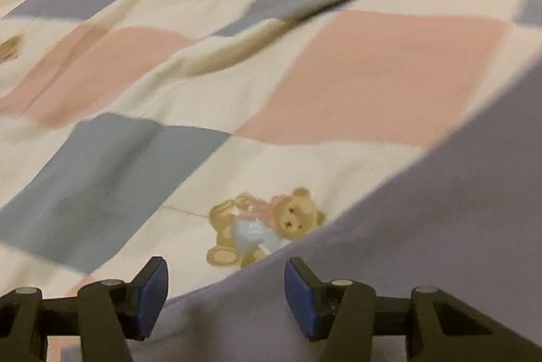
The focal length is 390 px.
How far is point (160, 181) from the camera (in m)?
0.265
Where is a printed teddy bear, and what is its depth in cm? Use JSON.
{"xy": [265, 226], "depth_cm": 23.8}
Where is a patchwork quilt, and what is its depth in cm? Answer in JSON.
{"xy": [140, 57], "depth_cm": 33.0}
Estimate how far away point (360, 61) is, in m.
0.262
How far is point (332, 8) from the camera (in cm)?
30.0
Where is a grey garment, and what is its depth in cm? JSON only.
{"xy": [520, 214], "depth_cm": 18.4}
